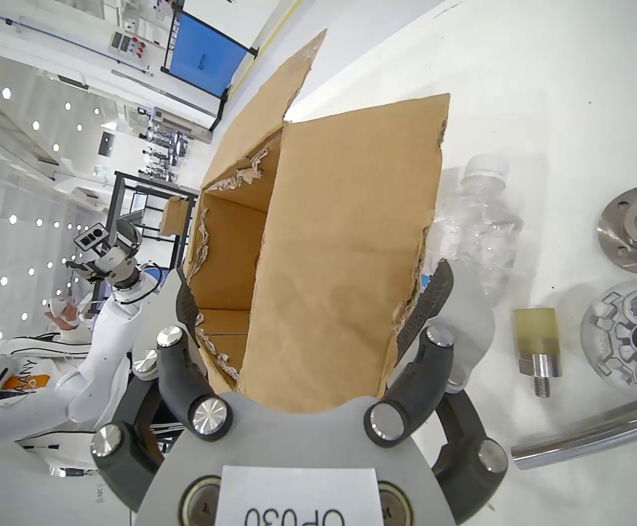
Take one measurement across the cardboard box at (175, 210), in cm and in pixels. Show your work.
Real size ≈ 22.1 cm
Edges: (169, 235), (180, 197)
Size in pixels = √((180 − 169)² + (235 − 197)²) = 40 px
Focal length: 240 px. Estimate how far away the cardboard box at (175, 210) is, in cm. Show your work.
Distance = focal length × real size ÷ size in pixels = 240 × 22.1 ÷ 40 = 132.6 cm
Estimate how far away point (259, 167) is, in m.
0.292
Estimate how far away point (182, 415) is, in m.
0.063
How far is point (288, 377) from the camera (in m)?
0.168
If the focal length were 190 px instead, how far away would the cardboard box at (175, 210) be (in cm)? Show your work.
Distance = focal length × real size ÷ size in pixels = 190 × 22.1 ÷ 40 = 105.0 cm
